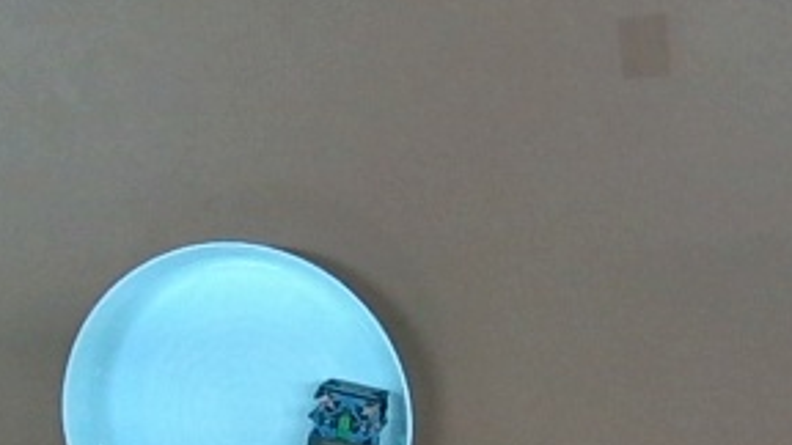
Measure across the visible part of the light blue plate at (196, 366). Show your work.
Real size ≈ 18.3 cm
Opposite edges: (64, 416), (411, 416)
Size in the image = 411 − 64 = 347 px
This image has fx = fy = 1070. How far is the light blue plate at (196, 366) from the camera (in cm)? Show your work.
Distance from the camera = focal length × real size ÷ size in the image = 1070 × 18.3 ÷ 347 = 56.4 cm
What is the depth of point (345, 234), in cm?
55.1
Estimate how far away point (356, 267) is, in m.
0.553
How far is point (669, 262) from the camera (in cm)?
54.1
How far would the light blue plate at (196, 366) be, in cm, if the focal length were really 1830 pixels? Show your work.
Distance from the camera = focal length × real size ÷ size in the image = 1830 × 18.3 ÷ 347 = 96.5 cm
